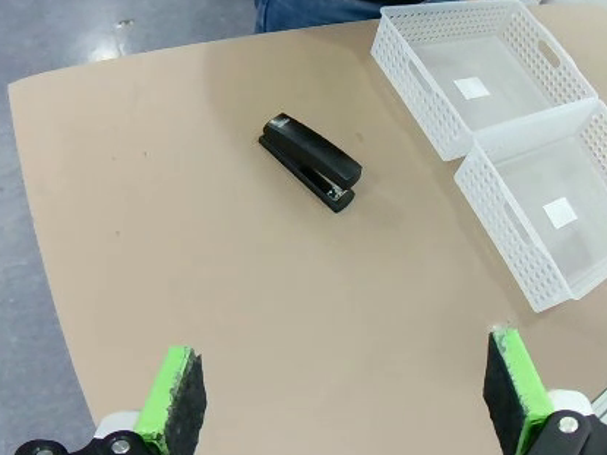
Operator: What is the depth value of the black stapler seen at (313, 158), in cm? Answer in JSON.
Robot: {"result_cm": 53.6}
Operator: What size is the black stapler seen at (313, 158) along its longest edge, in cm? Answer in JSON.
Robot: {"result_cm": 11.5}
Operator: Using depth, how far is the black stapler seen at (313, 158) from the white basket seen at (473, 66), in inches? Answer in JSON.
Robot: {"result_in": 14.1}
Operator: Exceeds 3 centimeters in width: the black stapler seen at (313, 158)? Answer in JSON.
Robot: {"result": true}
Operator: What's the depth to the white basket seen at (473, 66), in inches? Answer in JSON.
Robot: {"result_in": 29.6}
